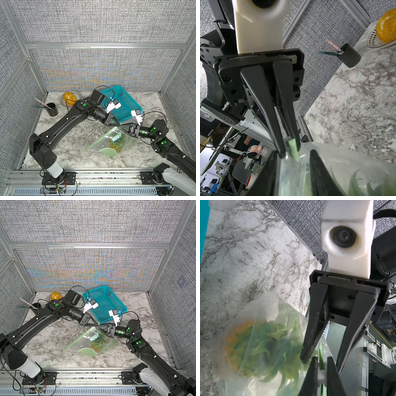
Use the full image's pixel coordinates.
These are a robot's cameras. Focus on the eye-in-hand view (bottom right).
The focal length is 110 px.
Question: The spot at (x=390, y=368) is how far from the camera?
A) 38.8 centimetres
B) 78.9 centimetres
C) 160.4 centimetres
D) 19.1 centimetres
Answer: B

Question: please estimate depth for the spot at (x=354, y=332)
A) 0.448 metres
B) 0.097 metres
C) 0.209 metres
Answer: B

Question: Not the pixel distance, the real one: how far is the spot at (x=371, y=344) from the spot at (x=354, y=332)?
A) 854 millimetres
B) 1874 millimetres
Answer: A

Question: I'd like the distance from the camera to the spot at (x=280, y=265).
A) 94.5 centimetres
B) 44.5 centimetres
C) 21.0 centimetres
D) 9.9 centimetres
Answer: B

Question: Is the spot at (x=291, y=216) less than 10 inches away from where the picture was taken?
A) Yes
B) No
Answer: B

